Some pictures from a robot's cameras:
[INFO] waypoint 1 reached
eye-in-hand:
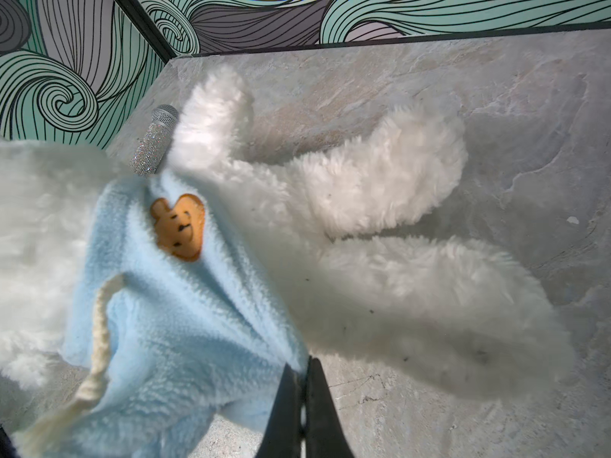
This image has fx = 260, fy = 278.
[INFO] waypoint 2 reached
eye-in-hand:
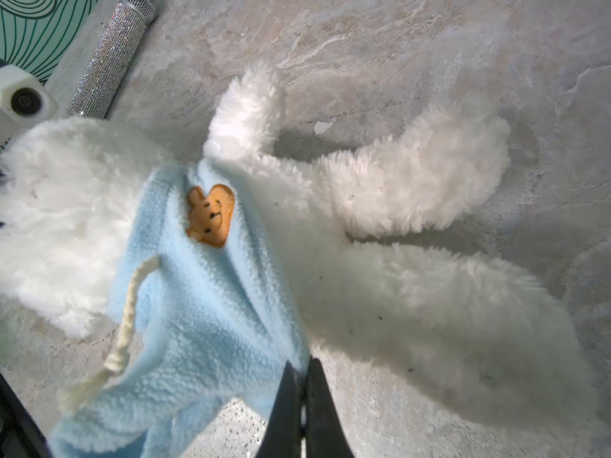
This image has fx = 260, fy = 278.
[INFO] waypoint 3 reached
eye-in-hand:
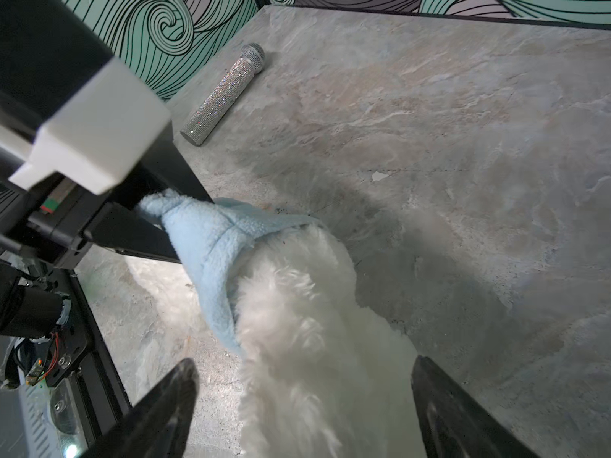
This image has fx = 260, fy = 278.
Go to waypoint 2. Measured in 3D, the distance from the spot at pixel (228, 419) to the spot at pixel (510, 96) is 35.2 cm.
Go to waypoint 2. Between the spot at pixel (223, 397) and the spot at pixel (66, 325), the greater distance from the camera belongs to the spot at pixel (66, 325).
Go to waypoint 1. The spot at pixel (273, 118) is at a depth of 43.6 cm.
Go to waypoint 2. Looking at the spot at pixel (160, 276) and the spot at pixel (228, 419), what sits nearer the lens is the spot at pixel (160, 276).
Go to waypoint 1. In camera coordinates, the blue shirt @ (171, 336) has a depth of 10.7 cm.
